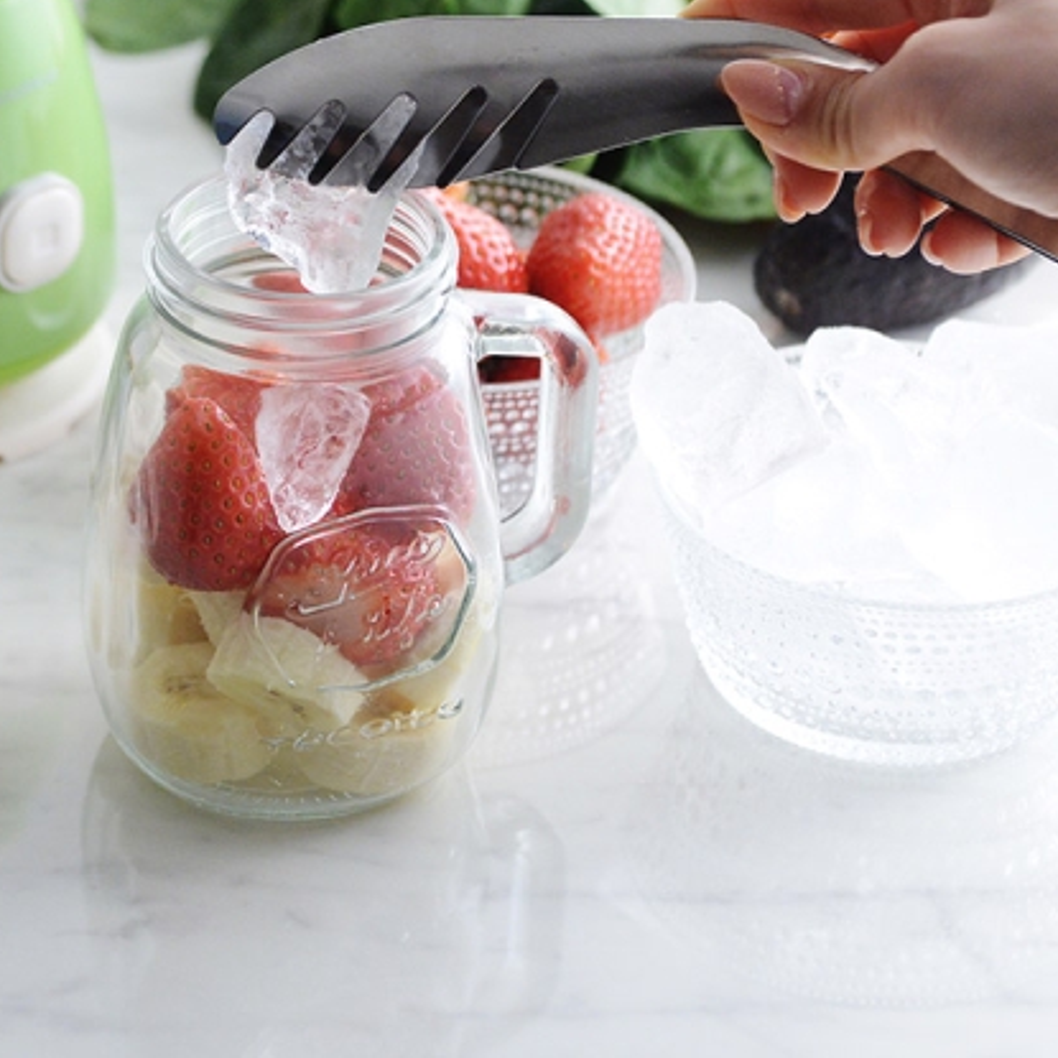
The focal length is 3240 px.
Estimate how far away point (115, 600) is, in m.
0.709
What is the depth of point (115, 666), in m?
0.712
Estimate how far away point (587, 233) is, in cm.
79.3
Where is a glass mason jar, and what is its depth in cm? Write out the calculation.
Position in the image: (317, 516)
Edge pixels: (251, 811), (409, 195)
Size in the image = √((409 - 251)² + (811 - 195)²) = 636 px
Actual size ≈ 13.6 cm
Distance = focal length · actual size / size in the image = 3240 · 13.6 / 636 = 69.3 cm
